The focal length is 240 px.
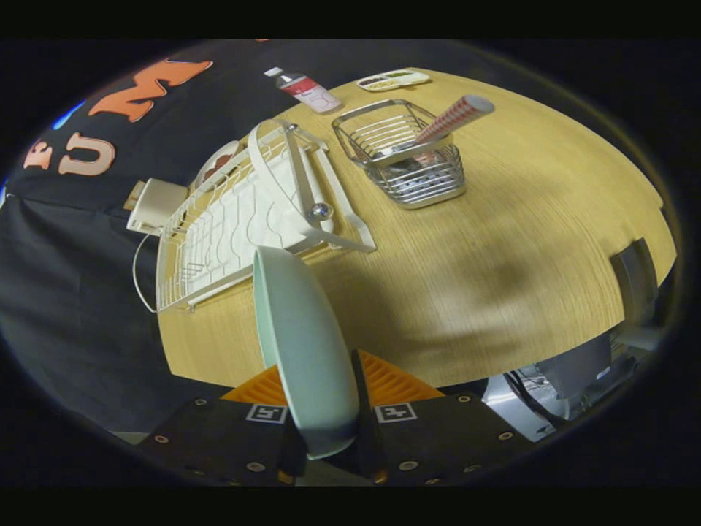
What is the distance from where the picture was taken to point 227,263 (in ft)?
1.25

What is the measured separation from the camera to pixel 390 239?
9.86 inches

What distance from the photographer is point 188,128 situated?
0.47m

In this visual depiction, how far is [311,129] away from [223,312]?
1.320 feet

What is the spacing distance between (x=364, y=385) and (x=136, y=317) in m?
1.12

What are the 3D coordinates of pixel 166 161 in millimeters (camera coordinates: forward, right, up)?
(538, -583, 397)

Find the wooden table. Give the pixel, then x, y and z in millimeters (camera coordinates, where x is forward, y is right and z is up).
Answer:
(508, 270), at (184, 145, -6)

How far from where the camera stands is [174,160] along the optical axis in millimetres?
553

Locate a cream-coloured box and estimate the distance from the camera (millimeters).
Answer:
[154, 204], 468 millimeters

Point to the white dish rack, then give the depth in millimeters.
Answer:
(238, 218), 387 millimeters

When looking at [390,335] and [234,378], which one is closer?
[390,335]

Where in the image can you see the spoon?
(450, 120)

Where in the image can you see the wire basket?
(406,153)

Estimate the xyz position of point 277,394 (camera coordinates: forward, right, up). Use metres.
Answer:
(0.087, -0.031, -0.067)

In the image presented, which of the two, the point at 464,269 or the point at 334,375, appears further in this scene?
the point at 464,269

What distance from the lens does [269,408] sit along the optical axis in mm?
70

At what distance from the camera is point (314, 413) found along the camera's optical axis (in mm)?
70

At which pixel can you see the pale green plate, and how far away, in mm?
(304, 343), 87 mm

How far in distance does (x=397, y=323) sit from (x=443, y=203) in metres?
0.15

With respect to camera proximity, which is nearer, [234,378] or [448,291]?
[448,291]

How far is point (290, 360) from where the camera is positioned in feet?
0.26

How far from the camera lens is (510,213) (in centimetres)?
19.0

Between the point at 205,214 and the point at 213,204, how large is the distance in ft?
0.12
